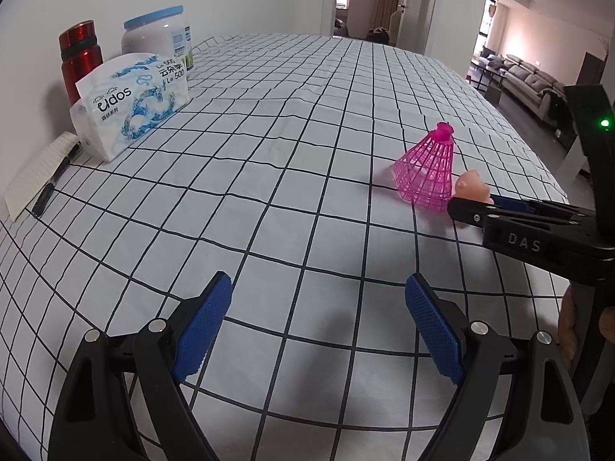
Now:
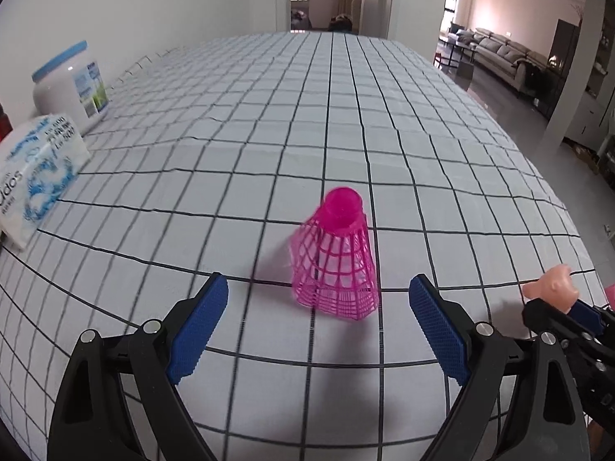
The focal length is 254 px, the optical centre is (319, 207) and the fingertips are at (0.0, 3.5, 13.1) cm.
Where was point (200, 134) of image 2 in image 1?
[305, 98]
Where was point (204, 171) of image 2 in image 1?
[318, 121]
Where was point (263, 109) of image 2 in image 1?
[348, 92]
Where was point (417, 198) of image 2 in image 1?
[463, 161]
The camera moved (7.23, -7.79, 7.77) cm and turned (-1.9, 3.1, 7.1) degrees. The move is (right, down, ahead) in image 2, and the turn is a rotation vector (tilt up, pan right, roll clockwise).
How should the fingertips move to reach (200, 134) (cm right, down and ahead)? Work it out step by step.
Same point in image 1: (305, 98)
Lens distortion: too large to triangulate
Depth by eye ≈ 24.5 cm
Right of the camera ≈ -12.9 cm
Down from the camera ≈ -7.9 cm
Offset = (right, down, depth) - fingertips = (-12.9, -7.9, 24.5) - (0.0, 3.5, 13.1) = (-12.9, -11.4, 11.4) cm
Would the fingertips close on that exact spot? no
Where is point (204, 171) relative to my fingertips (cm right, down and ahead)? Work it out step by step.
Same point in image 1: (318, 121)
Lens distortion: too large to triangulate
Depth by eye ≈ 20.9 cm
Right of the camera ≈ -10.3 cm
Down from the camera ≈ -3.2 cm
Offset = (right, down, depth) - fingertips = (-10.3, -3.2, 20.9) - (0.0, 3.5, 13.1) = (-10.3, -6.7, 7.8) cm
Would the fingertips close on that exact spot? no
